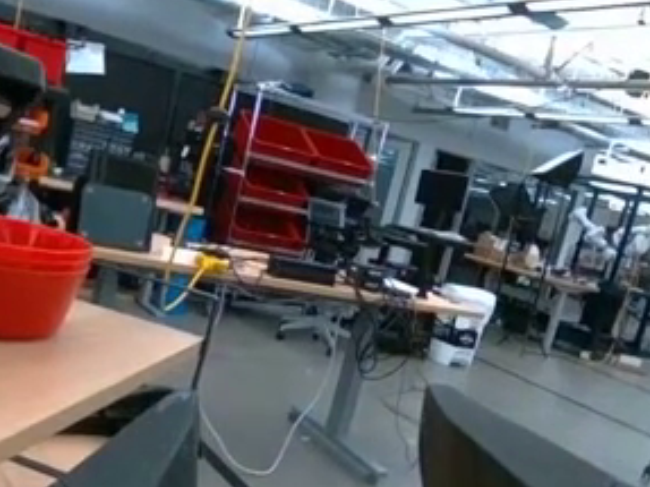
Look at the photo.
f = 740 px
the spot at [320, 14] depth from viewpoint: 5.40 meters
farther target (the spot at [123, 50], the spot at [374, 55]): the spot at [374, 55]
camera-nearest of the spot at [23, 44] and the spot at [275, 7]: the spot at [23, 44]
